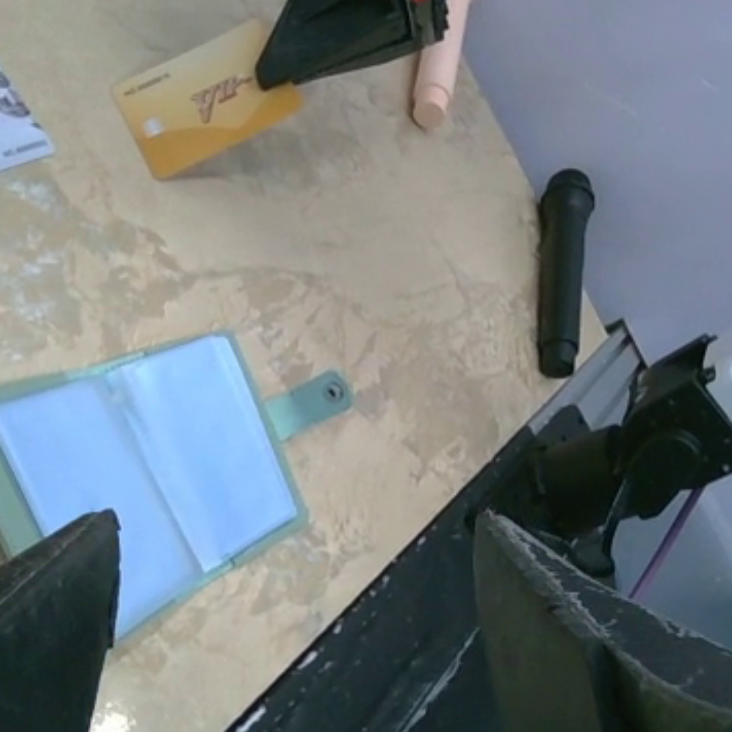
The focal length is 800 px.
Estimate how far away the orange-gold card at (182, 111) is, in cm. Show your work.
Real span ≈ 6.8 cm
Opposite edges: (135, 135), (254, 75)
Span in the image = √((254 - 135)² + (135 - 75)²) = 133 px
Distance = focal length · real span / span in the image = 800 · 6.8 / 133 = 40.9 cm
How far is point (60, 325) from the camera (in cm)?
33.6
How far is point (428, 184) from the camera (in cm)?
61.8
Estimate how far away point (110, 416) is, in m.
0.327
